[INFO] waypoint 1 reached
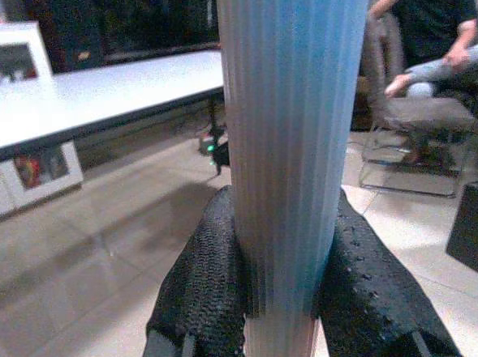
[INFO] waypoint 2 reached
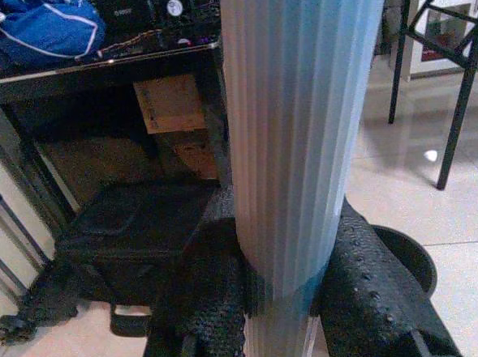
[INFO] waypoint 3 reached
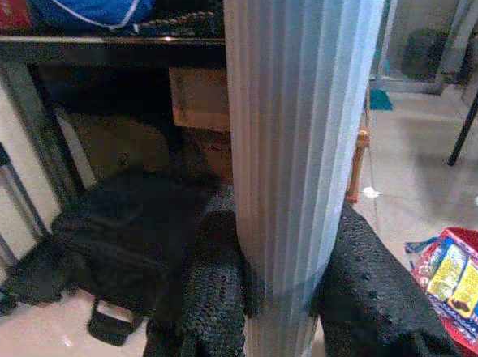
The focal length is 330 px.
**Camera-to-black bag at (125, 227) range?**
0.925 m.

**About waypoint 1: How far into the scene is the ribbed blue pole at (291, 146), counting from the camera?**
0.055 m.

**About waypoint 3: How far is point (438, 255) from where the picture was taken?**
0.618 m.

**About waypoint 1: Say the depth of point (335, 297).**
0.066 m.

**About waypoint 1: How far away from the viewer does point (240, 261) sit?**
0.072 m.

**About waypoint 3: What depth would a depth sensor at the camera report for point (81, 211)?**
0.982 m.

